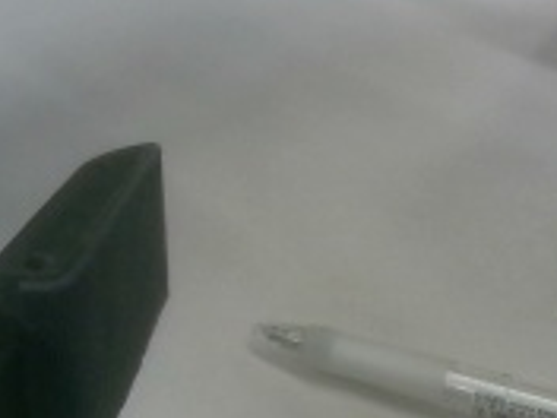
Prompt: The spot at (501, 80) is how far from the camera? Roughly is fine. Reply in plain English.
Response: Maybe 26 cm.

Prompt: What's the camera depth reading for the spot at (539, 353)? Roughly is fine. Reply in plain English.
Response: Around 18 cm.

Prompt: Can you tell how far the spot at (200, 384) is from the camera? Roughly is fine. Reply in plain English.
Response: Roughly 19 cm.

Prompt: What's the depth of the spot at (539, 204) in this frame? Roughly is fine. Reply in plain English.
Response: That's 21 cm.

